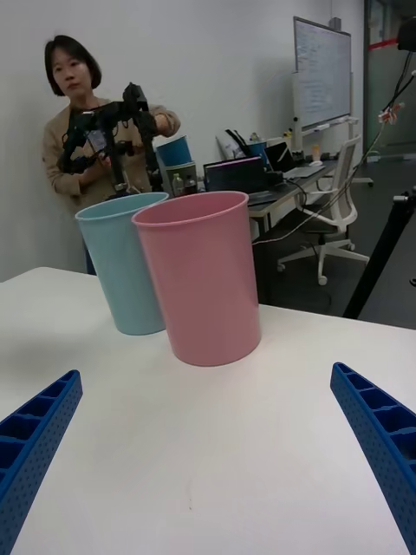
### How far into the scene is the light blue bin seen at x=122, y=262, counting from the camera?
About 54.6 cm.

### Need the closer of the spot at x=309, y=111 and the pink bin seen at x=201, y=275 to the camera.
The pink bin seen at x=201, y=275.

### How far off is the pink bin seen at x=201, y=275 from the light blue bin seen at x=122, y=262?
About 17.1 cm.

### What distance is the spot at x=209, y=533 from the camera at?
About 28.9 cm.

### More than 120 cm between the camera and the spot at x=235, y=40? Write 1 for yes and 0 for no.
1

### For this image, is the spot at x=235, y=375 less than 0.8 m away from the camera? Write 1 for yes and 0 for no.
1

